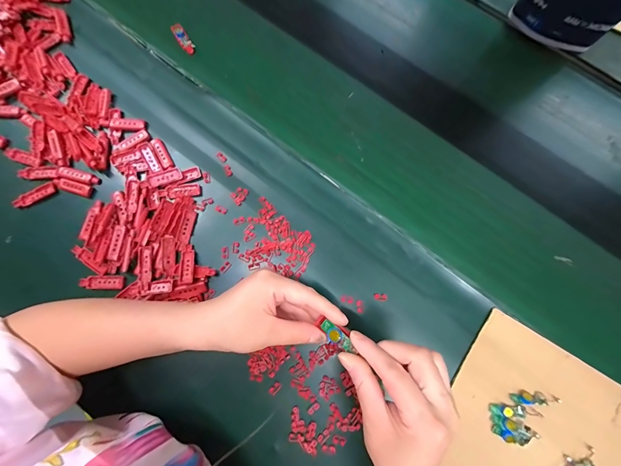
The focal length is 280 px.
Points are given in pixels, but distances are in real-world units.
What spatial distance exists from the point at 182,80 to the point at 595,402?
667 millimetres

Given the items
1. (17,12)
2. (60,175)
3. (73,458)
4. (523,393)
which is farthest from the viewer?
(17,12)

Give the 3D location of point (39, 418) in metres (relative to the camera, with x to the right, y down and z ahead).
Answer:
(-0.218, 0.149, 0.225)

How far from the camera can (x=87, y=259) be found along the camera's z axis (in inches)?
14.14

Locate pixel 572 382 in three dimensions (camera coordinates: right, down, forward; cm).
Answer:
(30.4, 17.4, 32.5)

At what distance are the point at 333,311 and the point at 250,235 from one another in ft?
0.545

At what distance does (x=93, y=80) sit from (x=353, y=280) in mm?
481

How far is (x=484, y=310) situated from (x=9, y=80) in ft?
2.355

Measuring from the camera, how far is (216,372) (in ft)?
1.156

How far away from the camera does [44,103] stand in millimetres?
396

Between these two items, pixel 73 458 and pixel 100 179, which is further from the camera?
pixel 100 179

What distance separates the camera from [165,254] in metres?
0.356

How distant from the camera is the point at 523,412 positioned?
0.318 m

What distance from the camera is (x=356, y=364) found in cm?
23.4

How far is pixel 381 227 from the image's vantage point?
1.221 feet

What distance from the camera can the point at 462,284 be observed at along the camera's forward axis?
0.349 m

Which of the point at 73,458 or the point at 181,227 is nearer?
the point at 73,458

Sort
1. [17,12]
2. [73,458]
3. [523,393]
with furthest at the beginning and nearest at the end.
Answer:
[17,12], [523,393], [73,458]

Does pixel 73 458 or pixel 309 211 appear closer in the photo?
pixel 73 458

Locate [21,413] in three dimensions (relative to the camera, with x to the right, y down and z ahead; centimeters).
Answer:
(-22.2, 13.9, 21.5)

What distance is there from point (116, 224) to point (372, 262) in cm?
33.9

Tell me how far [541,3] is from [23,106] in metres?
0.761

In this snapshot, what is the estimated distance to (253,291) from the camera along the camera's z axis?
0.794 feet
